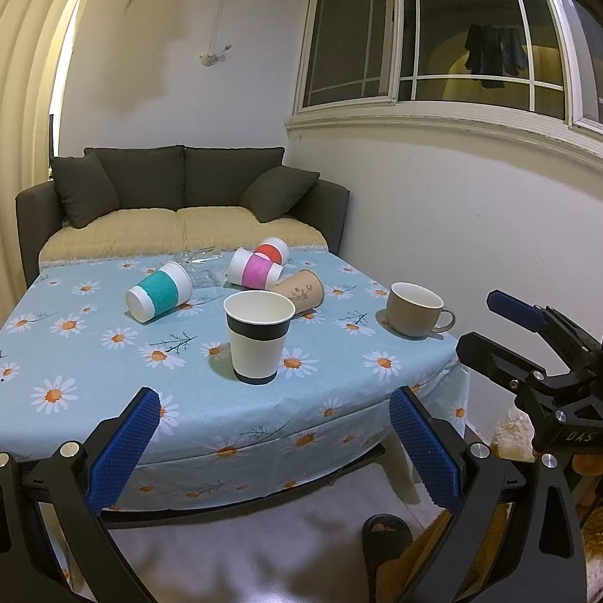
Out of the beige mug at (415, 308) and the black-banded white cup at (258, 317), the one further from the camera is the beige mug.
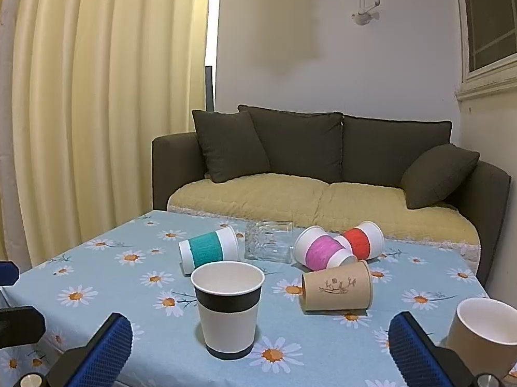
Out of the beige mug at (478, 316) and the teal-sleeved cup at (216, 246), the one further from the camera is the teal-sleeved cup.
